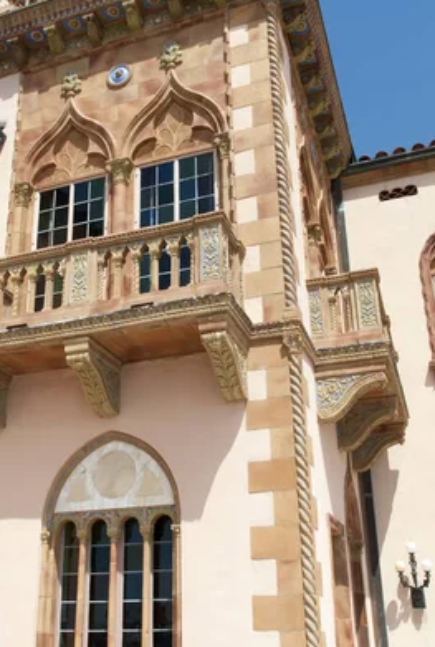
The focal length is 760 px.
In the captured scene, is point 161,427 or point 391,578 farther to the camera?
point 391,578

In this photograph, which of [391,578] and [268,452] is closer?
[268,452]

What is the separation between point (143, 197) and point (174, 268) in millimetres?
2094

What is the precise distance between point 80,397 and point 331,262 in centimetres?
570

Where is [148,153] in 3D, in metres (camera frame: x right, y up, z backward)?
(-0.94, 2.30, -10.33)

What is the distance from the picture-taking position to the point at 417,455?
1205cm

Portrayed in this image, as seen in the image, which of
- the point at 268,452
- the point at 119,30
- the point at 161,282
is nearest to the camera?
the point at 268,452

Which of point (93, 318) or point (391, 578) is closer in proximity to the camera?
point (93, 318)

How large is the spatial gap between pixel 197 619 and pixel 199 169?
18.1ft

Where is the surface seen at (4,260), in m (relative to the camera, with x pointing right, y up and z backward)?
(-2.58, 0.76, -9.20)

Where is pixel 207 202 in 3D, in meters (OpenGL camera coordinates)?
(-0.13, 1.54, -9.78)

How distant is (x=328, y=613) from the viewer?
26.4ft

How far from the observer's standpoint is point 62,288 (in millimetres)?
9508

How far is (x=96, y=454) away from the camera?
8715 millimetres

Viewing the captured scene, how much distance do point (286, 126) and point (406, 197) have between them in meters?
4.49

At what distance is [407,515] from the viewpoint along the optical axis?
463 inches

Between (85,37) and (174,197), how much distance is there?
10.6 ft

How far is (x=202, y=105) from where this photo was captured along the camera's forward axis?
33.3ft

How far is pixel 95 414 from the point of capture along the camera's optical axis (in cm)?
880

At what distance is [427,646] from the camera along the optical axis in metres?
11.0

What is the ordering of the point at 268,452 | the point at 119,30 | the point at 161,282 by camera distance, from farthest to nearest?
the point at 119,30 → the point at 161,282 → the point at 268,452

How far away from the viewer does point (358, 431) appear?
33.5 ft

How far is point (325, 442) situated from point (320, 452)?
506mm
